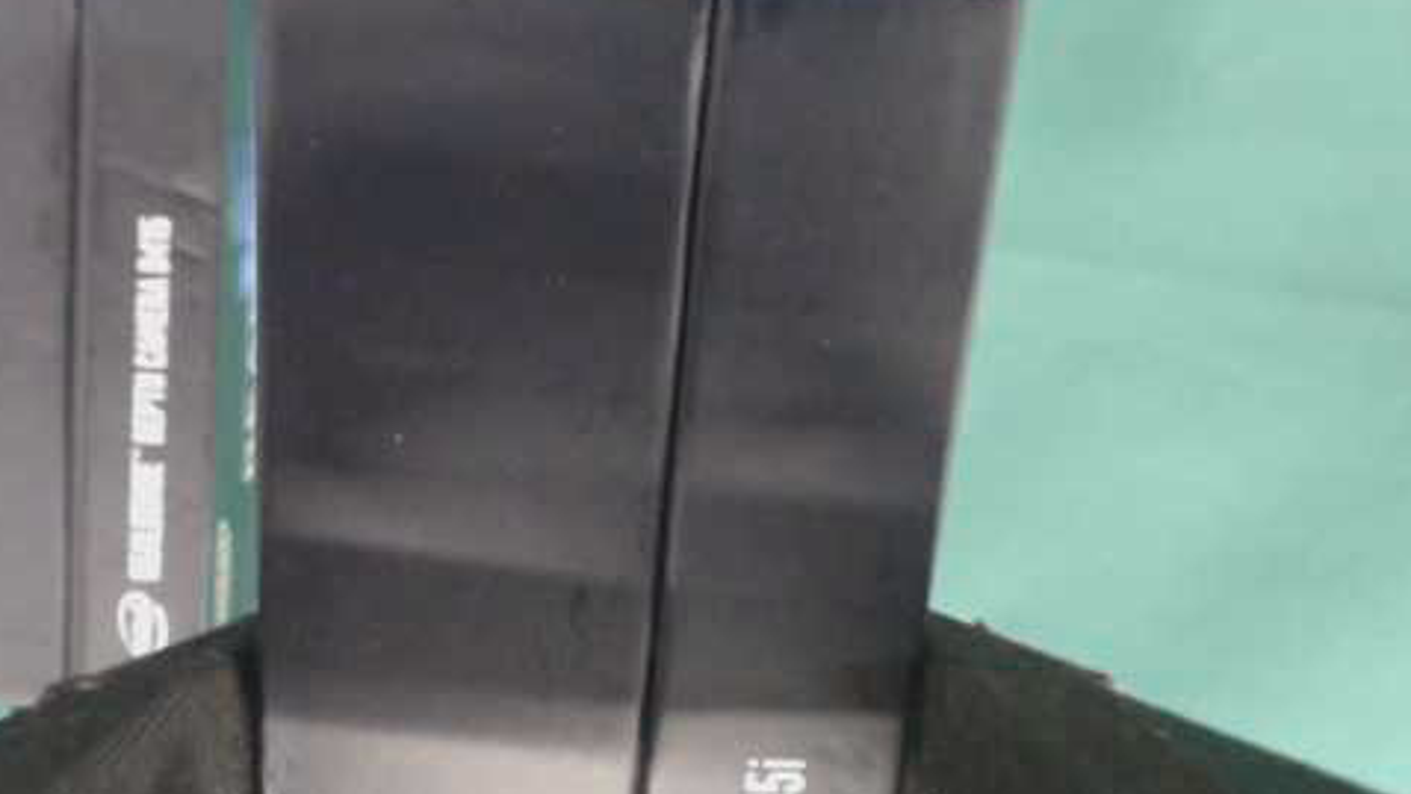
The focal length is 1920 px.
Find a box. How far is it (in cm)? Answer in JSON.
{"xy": [624, 603], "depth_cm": 14.2}
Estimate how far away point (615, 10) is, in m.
0.123
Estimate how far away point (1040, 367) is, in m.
0.395
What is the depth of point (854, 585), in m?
0.142
